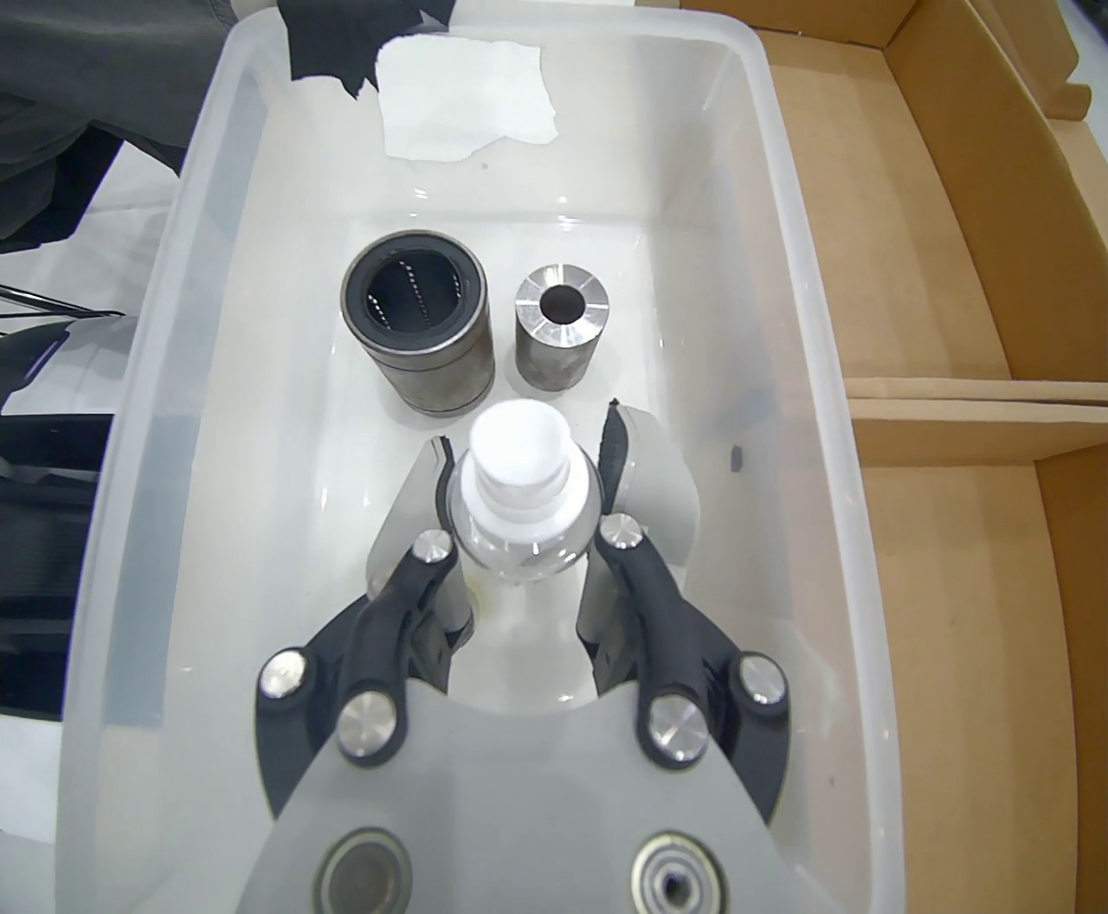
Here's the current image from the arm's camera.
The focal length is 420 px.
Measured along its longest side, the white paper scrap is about 7.1 centimetres.
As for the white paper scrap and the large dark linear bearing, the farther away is the white paper scrap.
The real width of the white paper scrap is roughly 4.6 centimetres.
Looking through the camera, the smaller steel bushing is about 17.9 centimetres away.
